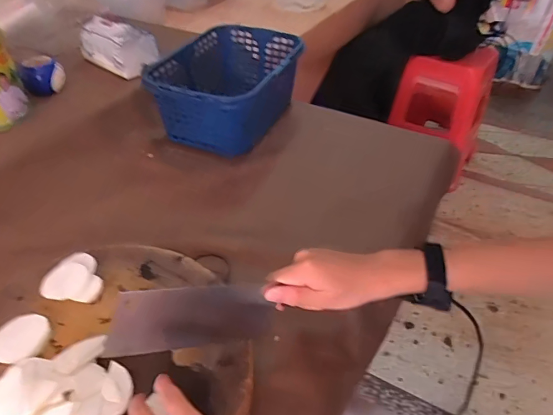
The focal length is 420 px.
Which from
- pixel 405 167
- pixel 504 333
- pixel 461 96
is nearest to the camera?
pixel 405 167

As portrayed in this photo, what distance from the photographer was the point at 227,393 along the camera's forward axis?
0.43 metres

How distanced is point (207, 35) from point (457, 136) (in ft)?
4.70

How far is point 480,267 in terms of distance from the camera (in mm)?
452

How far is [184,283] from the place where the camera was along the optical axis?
0.53m

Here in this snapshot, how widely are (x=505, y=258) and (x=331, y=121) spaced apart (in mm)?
516

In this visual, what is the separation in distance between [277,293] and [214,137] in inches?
16.35

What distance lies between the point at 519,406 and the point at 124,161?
4.033 ft

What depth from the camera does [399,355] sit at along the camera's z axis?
1261mm

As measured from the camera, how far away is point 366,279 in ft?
1.51

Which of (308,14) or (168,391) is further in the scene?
(308,14)

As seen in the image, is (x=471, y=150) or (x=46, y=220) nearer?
(x=46, y=220)

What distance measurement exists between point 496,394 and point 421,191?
2.357ft

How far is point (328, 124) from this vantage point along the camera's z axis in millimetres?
889

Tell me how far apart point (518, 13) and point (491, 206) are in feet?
4.32

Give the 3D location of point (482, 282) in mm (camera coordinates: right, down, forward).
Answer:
(222, 80, 452)

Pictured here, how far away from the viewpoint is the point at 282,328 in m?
0.53

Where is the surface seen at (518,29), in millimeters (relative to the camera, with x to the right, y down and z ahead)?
(1372, -1008, 2384)

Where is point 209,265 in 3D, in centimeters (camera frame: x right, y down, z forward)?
(-9.4, 8.1, 58.0)

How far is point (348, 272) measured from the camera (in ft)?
1.51

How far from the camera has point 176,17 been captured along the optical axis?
137.8 cm

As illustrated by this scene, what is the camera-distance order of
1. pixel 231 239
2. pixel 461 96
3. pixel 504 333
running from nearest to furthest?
1. pixel 231 239
2. pixel 504 333
3. pixel 461 96

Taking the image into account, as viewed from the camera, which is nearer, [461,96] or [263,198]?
[263,198]
